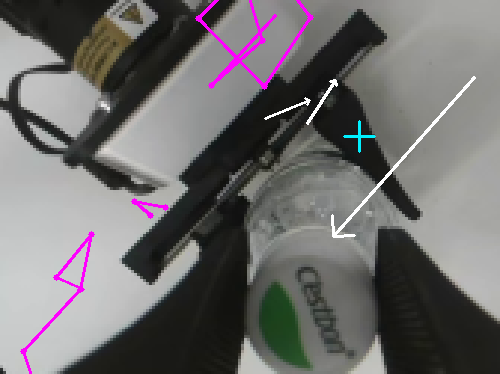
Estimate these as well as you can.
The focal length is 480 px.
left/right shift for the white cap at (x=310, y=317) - 0.001 meters left
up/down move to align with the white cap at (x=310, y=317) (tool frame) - 0.001 meters down
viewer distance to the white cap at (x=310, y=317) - 0.106 meters
